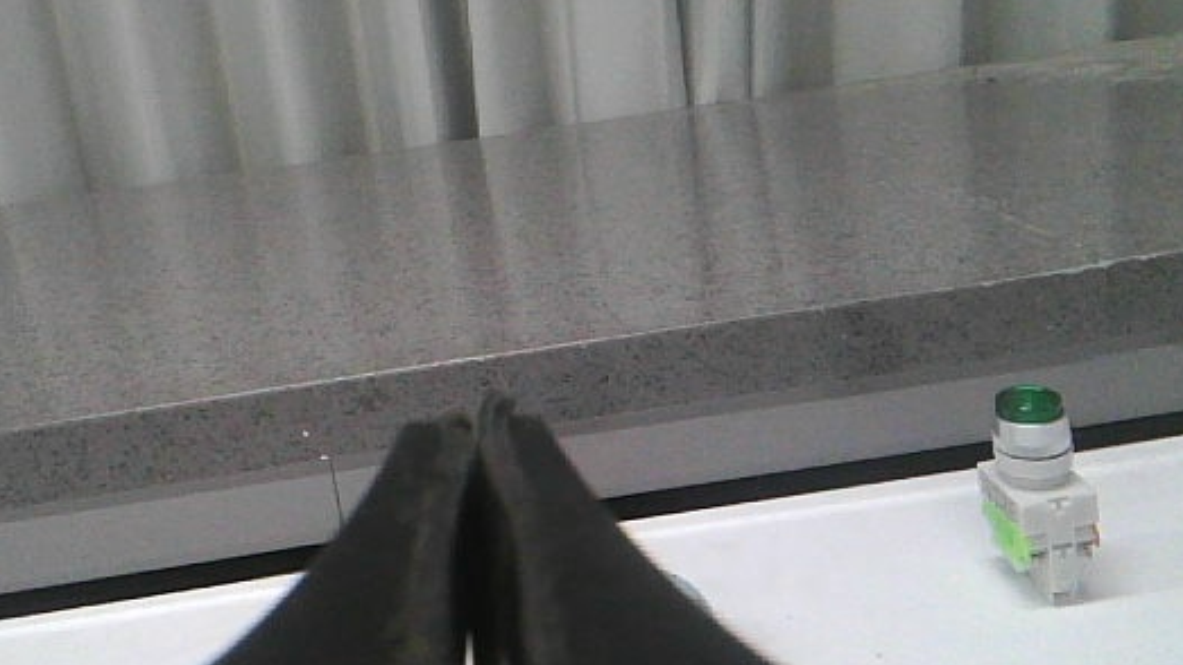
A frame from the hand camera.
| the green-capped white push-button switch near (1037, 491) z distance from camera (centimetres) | 43.2 |
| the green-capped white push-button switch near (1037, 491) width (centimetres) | 4.1 |
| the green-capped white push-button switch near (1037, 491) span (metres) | 0.086 |
